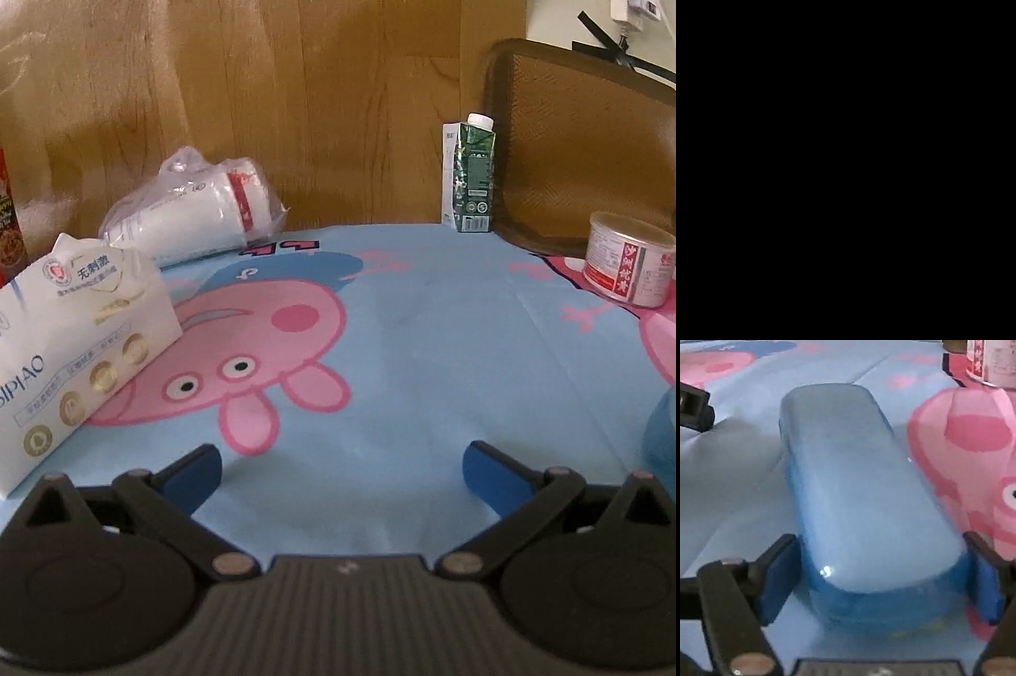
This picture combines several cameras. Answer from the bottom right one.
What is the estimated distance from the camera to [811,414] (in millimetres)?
178

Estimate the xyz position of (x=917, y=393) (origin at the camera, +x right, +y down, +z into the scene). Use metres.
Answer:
(0.051, -0.083, 0.301)

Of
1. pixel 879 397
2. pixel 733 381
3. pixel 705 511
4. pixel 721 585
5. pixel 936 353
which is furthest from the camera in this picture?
pixel 936 353

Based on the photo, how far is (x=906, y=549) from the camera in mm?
115

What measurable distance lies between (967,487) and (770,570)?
122mm

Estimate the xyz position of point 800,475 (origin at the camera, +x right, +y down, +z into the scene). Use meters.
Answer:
(-0.016, -0.011, 0.147)

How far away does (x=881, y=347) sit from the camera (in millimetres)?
440

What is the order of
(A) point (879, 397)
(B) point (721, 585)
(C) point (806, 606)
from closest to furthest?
(B) point (721, 585), (C) point (806, 606), (A) point (879, 397)

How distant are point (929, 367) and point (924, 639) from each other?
0.288 m

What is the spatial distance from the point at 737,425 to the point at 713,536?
117 millimetres

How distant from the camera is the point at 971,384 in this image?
1.034 ft

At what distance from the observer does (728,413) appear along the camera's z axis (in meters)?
0.297

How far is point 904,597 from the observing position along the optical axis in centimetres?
11.0

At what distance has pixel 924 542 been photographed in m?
0.117

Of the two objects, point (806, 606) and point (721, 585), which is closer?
point (721, 585)

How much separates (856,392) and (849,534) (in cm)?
9.6

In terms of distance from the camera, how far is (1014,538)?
0.168 m

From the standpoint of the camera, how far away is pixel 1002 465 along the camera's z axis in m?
0.210

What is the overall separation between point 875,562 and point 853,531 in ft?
0.043

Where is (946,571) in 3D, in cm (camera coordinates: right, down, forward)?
(2.6, 1.7, 11.0)

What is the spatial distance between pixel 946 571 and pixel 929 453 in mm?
124

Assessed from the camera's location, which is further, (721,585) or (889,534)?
(889,534)

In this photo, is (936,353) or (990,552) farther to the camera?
(936,353)
